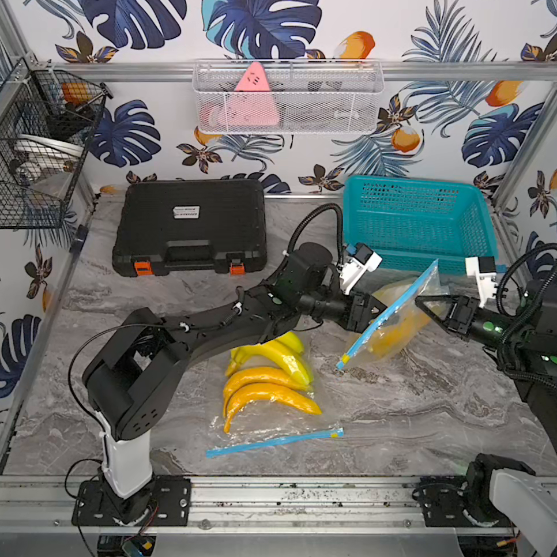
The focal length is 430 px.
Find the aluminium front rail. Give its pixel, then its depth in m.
(219, 503), 0.770 m
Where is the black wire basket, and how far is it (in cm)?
(19, 169), 85.5 cm
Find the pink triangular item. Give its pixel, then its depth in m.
(252, 98), 0.939 m
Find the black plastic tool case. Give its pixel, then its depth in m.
(193, 225), 1.091 m
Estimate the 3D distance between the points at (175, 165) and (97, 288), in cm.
39.3
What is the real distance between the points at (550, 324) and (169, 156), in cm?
95.2
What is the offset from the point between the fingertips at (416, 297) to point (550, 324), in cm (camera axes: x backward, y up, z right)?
15.9, -2.0, 13.9
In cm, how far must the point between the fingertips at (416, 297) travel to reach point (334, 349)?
25.5
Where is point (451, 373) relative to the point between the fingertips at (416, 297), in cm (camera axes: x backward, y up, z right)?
-14.3, -17.8, 12.3
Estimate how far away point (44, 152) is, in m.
0.810
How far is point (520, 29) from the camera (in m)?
0.902
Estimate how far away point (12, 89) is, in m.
0.892
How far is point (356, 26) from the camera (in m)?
0.885
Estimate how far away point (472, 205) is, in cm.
112.1
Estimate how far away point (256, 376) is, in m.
0.875
